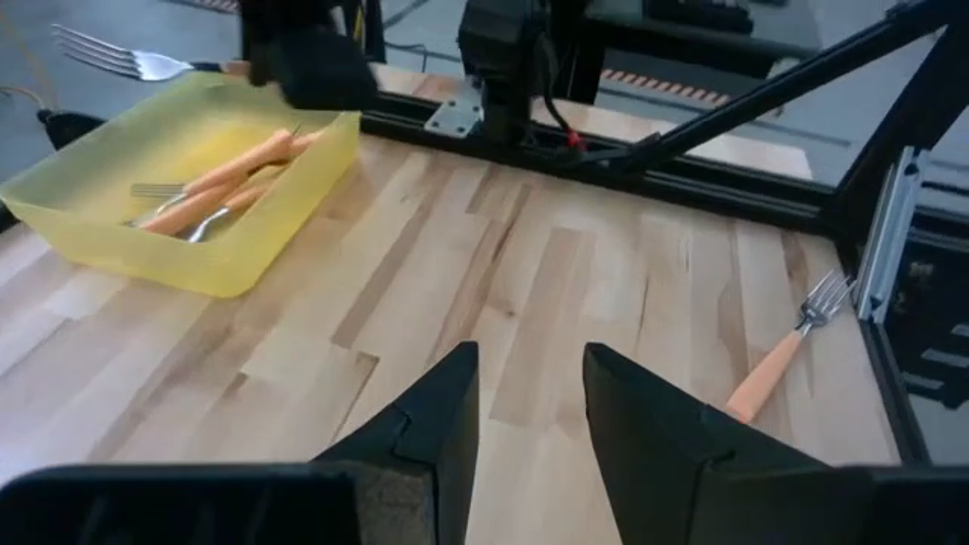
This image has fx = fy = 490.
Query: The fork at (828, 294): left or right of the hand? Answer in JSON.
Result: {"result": "right"}
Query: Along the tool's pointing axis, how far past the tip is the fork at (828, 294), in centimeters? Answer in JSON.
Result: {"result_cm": 30.9}
